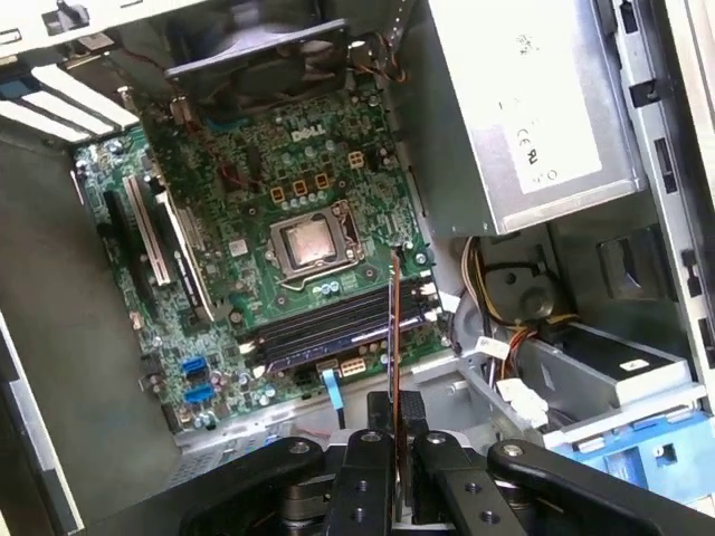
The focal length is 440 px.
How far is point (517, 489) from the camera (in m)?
0.102
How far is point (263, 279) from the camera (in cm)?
35.8
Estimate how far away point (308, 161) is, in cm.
35.3
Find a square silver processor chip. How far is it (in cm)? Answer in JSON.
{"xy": [314, 242], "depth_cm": 35.2}
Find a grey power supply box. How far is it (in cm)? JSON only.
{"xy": [512, 106], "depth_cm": 21.5}
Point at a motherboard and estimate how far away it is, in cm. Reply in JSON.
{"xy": [251, 231], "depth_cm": 35.5}
